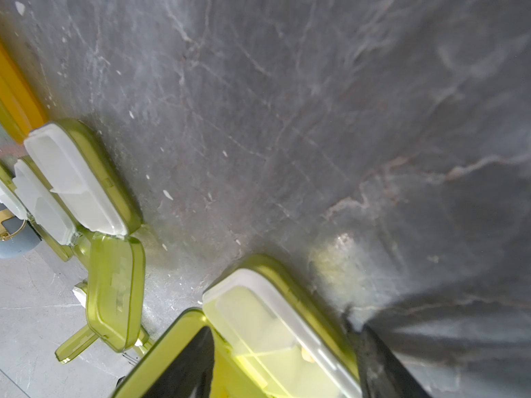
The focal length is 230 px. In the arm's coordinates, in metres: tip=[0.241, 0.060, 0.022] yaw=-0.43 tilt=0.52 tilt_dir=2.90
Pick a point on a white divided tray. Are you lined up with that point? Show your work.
White divided tray: pixel (274, 334)
Spot straight below the gripper: (291, 335)
Offset right in the image ≈ -0.009 m
Offset up in the image ≈ -0.005 m
Image right, in the arm's axes = (cos(yaw), sin(yaw)) = (cos(-0.43), sin(-0.43)) = (0.909, -0.417)
Image up, in the arm's axes = (-sin(yaw), cos(yaw)) = (0.417, 0.909)
Move = offset right × image right + offset up × image up = -0.009 × (0.909, -0.417) + (-0.005) × (0.417, 0.909) = (-0.010, -0.001) m
Target = tip + move = (0.241, 0.060) + (-0.010, -0.001) = (0.231, 0.059) m
Length of the move = √((-0.010)² + (-0.001)²) = 0.010 m
Lined up (within 0.02 m)? 0.010 < 0.02, so yes
